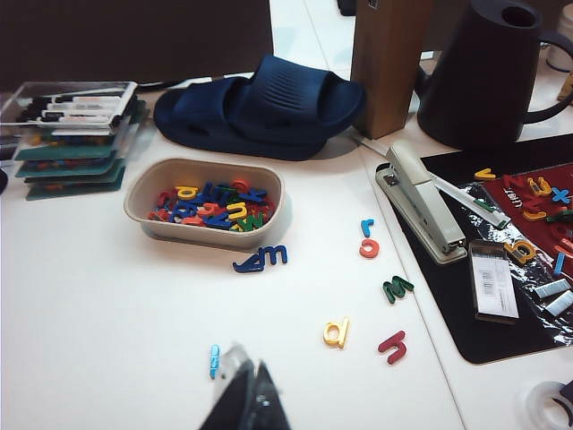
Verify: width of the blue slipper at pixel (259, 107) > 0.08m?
Yep.
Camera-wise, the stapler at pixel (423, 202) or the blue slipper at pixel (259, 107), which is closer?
stapler
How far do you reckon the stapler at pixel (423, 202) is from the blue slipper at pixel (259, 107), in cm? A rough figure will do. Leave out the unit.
24
